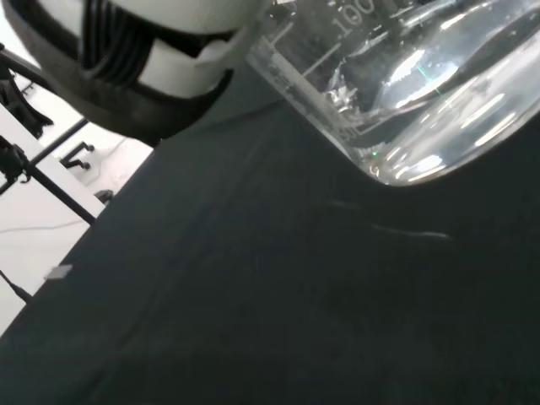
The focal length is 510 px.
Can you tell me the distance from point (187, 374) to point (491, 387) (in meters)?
0.202

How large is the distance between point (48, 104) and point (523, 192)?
9.125ft

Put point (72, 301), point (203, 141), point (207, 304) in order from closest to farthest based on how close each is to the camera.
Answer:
1. point (207, 304)
2. point (72, 301)
3. point (203, 141)

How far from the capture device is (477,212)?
336 millimetres

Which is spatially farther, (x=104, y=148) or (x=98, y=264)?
(x=104, y=148)

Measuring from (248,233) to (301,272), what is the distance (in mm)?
94

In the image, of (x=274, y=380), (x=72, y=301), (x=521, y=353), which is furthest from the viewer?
(x=72, y=301)

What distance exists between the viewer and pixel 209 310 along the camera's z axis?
404 mm

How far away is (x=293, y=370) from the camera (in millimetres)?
315

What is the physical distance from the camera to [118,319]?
0.464 meters

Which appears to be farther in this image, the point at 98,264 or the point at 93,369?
the point at 98,264

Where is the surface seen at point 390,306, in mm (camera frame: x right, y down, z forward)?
(71, 63, 313)

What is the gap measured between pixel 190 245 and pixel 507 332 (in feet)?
1.015

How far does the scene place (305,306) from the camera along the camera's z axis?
351mm

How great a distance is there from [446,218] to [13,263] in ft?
4.617

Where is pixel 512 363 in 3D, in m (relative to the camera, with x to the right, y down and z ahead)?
(0.114, 0.076, 0.248)

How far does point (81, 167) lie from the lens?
2.928 m

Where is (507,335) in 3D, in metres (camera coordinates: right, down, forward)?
(0.118, 0.066, 0.261)

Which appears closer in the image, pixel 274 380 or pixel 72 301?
pixel 274 380

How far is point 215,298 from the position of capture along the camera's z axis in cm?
41.3

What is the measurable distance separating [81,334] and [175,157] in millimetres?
291

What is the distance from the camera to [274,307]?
1.203 ft

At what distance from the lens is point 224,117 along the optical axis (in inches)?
28.41
